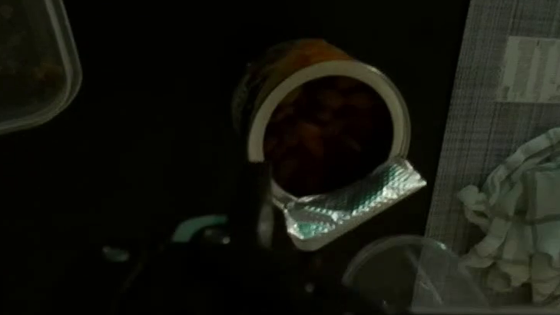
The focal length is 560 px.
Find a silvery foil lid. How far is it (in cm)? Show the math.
Location: (352, 201)
Edge pixels: (286, 226), (425, 181)
Apparent size = sqrt((425 - 286)^2 + (226 - 181)^2) = 146 px
Real size ≈ 7.6 cm
Distance from the camera = focal length * real size / apparent size = 560 * 7.6 / 146 = 29.2 cm
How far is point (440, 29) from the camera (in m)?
0.348
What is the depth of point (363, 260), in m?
0.365
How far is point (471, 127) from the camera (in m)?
0.378
